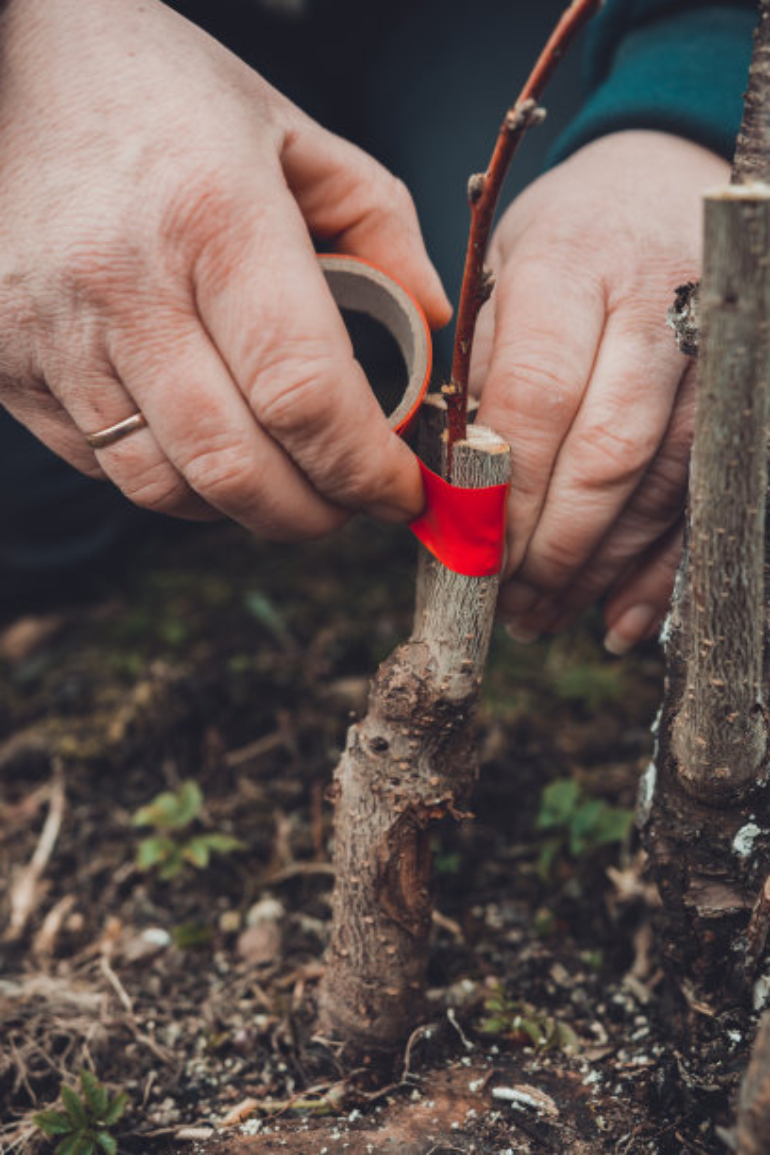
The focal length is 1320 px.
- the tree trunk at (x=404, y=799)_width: 28 millimetres
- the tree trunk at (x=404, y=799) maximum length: 142 millimetres
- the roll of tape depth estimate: 299 millimetres
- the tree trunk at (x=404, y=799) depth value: 289 millimetres
